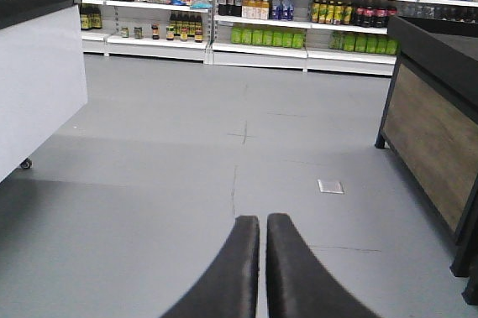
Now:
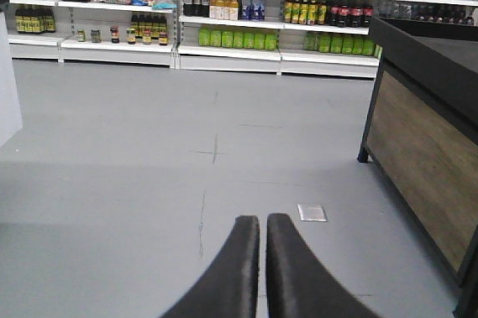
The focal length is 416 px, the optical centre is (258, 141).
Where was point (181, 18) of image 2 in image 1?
[215, 18]
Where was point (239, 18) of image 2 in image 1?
[269, 17]
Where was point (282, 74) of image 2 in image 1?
[308, 70]
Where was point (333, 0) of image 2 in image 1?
[359, 1]
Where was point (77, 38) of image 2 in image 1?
[121, 34]
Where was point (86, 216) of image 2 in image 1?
[136, 180]
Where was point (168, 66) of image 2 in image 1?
[202, 61]
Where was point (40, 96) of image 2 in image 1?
[91, 84]
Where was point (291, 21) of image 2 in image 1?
[318, 21]
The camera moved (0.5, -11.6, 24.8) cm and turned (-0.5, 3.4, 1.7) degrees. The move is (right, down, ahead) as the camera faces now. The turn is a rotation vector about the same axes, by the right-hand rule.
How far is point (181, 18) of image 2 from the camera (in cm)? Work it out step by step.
Same point in image 1: (215, 18)
Lens distortion: small
With the camera's turn undone = (215, 18) rotated by (0.5, -3.4, -1.7) degrees = (186, 15)
Disparity in x = 186 - 181 = 5 px, too small to triangulate
Depth by eye ~ 357.9 cm
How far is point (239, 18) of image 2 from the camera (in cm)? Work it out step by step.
Same point in image 1: (269, 17)
Lens distortion: small
With the camera's turn undone = (269, 17) rotated by (0.5, -3.4, -1.7) degrees = (241, 13)
Disparity in y = 13 - 18 = -5 px, too small to triangulate
Depth by eye ~ 364.5 cm
